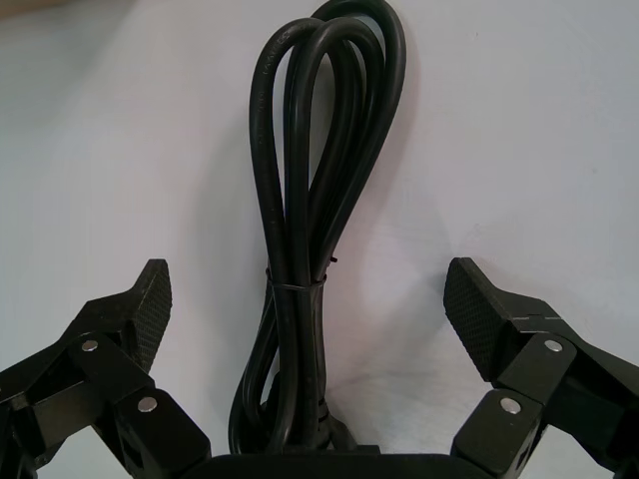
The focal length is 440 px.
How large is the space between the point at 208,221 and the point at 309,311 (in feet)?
0.262

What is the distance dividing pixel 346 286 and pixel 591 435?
10.2 centimetres

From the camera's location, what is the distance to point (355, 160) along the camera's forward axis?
0.156m

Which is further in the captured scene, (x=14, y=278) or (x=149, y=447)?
(x=14, y=278)

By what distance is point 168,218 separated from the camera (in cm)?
21.3

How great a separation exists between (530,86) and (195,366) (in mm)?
197

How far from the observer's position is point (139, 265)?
22.5 centimetres

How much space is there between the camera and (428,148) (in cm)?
16.8

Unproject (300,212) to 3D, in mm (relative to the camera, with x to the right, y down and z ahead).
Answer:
(-7, -9, 148)

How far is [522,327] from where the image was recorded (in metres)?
0.118

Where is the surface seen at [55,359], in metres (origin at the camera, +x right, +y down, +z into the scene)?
(-0.064, 0.029, 0.099)

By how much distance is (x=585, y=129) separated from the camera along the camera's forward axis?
0.152 metres

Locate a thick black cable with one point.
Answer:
(298,320)

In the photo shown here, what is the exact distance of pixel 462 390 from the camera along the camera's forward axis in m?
0.183

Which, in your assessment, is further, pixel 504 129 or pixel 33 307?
pixel 33 307

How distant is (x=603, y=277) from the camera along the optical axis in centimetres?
15.9

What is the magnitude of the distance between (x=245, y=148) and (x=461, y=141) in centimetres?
9.0
